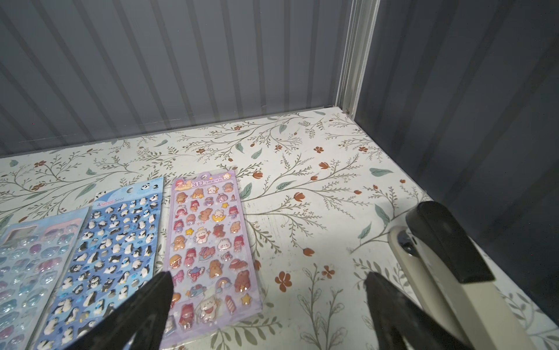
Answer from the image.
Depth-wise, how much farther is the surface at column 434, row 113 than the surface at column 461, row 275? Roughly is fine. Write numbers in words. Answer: one hundred forty millimetres
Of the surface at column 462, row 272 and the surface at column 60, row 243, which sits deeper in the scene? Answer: the surface at column 60, row 243
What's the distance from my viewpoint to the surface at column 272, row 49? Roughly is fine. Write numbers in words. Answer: three hundred ninety-one millimetres
